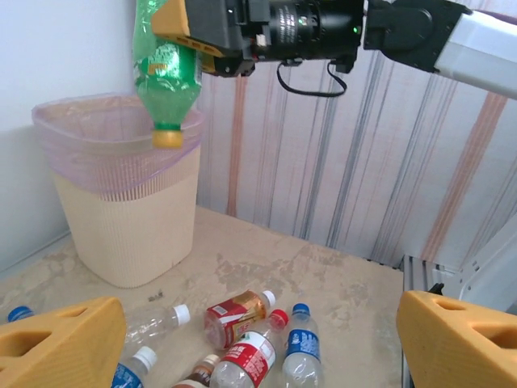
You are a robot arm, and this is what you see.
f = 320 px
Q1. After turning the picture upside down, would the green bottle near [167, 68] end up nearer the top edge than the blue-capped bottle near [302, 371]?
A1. no

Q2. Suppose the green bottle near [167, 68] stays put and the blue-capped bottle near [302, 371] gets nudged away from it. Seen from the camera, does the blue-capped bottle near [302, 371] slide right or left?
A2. right

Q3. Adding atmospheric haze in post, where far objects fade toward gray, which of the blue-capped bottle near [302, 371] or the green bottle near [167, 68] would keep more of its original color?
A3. the green bottle

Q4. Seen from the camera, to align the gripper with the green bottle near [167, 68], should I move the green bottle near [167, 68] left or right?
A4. right

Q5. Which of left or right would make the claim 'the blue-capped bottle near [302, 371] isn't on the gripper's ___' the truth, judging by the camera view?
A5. left

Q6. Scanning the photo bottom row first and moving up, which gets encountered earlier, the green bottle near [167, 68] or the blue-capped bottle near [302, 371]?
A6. the blue-capped bottle

